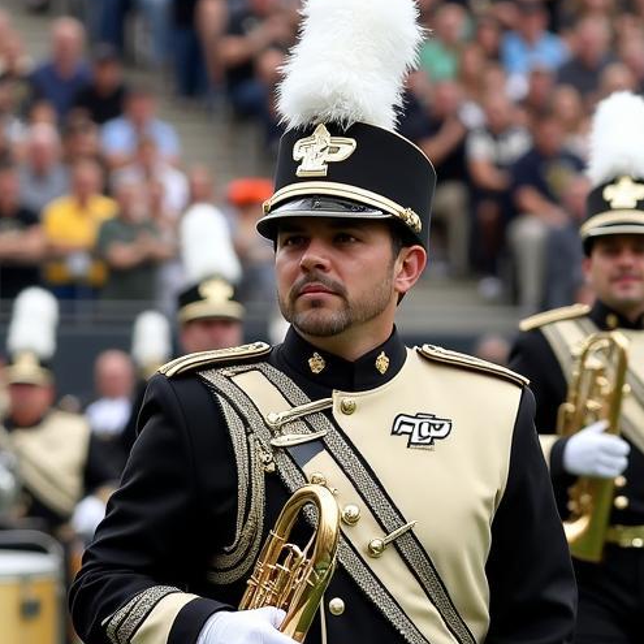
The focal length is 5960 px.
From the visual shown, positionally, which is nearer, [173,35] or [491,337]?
[491,337]

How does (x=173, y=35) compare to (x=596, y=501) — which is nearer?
(x=596, y=501)

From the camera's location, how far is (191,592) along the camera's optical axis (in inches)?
376

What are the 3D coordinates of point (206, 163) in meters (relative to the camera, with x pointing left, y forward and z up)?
(0.86, 44.45, 1.18)

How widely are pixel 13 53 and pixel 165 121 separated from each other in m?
3.47

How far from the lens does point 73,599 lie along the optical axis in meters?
9.47

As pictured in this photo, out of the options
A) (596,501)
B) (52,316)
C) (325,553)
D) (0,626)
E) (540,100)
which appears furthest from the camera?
(540,100)

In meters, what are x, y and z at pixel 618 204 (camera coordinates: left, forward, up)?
(-0.82, 16.57, 0.33)

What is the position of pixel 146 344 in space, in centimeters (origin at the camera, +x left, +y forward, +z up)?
(95, 3225, -12)

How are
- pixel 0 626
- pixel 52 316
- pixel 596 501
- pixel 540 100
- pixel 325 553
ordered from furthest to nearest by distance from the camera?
pixel 540 100 → pixel 52 316 → pixel 0 626 → pixel 596 501 → pixel 325 553

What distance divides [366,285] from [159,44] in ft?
118

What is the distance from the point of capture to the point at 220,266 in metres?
22.1

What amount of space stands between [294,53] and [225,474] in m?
0.86

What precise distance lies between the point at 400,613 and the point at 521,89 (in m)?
34.5

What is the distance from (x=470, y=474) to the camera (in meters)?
9.55

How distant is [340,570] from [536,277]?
103 feet

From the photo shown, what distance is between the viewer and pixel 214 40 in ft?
144

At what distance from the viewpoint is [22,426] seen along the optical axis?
3093 cm

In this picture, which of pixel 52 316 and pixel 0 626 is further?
pixel 52 316

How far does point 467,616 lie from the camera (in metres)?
9.51

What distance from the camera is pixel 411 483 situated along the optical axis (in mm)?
9452

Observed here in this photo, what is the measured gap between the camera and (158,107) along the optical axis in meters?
45.4

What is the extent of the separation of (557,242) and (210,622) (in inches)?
1217
